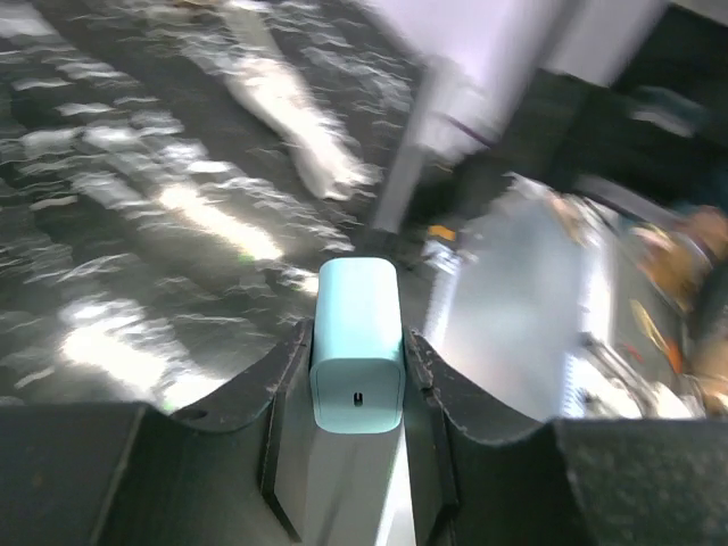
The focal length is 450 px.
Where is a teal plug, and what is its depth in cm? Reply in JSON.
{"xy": [357, 358], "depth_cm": 12.2}
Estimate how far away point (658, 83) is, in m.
0.19
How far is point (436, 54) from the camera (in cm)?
72.7
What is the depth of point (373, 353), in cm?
12.3
